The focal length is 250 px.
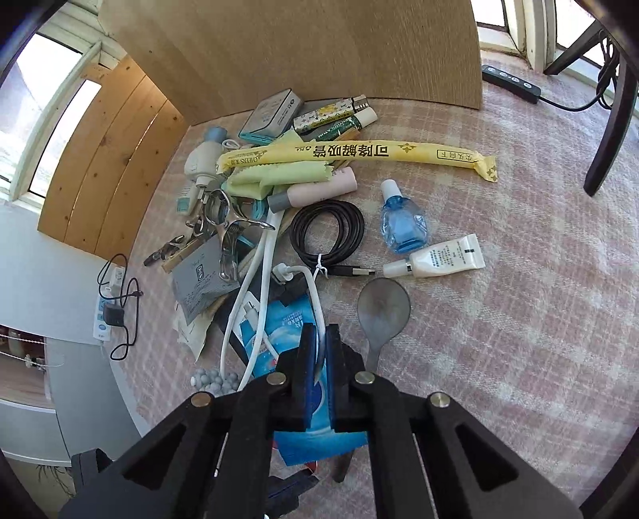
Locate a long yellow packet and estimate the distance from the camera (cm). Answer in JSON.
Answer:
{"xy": [359, 154], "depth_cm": 17.2}

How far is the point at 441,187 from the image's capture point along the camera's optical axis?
0.159 meters

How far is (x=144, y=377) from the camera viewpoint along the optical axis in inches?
11.86

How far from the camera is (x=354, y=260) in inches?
7.09

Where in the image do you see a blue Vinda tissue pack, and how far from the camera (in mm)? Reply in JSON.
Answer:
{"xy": [288, 323], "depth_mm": 174}

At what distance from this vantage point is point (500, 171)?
0.138 meters

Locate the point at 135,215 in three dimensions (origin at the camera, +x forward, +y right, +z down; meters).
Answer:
(0.422, -0.407, -0.112)

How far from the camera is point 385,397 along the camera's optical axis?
67 mm

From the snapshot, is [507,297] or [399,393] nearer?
[399,393]

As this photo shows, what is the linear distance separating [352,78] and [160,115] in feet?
1.487

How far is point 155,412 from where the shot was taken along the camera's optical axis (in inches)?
10.62

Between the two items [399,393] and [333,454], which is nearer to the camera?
[399,393]

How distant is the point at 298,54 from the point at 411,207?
0.203 meters

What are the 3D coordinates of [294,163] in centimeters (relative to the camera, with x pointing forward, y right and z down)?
(18.1, -2.1, -8.0)

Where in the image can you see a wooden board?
[280,48]

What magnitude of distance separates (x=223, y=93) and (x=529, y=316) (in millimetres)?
453

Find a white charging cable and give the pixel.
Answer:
(316, 296)

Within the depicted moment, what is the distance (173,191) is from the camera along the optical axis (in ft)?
1.230

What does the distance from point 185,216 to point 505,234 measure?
14.88 inches

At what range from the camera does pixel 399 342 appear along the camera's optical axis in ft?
0.495

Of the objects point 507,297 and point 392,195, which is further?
point 392,195
